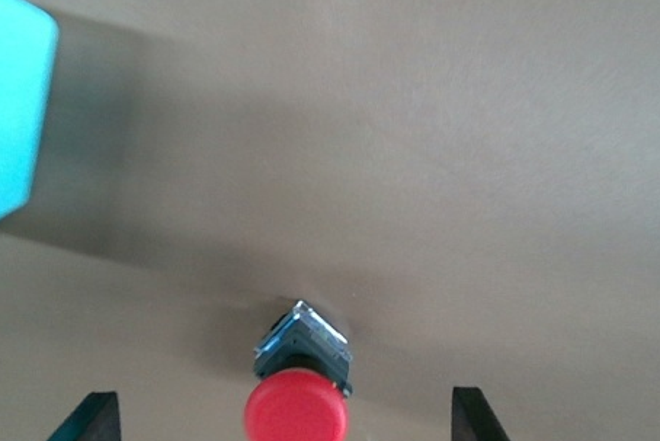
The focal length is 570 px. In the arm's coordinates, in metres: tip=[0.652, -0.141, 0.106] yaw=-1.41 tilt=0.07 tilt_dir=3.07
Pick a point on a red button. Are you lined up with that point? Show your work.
Red button: pixel (295, 418)
Spot straight below the gripper: (307, 280)
Offset right in the picture ≈ -0.002 m
Offset up in the picture ≈ -0.028 m
Picture right, in the arm's axes = (cos(yaw), sin(yaw)) = (cos(-1.41), sin(-1.41)) = (0.160, -0.987)
Picture up, in the arm's axes = (-sin(yaw), cos(yaw)) = (0.987, 0.160)
Move = offset right × picture right + offset up × picture up = -0.002 × (0.160, -0.987) + (-0.028) × (0.987, 0.160) = (-0.028, -0.003) m
Goal = tip + move = (0.652, -0.141) + (-0.028, -0.003) = (0.624, -0.144) m
Length of the move = √((-0.028)² + (-0.003)²) = 0.028 m
Lined up (within 0.02 m)? 0.028 ≥ 0.02, so no
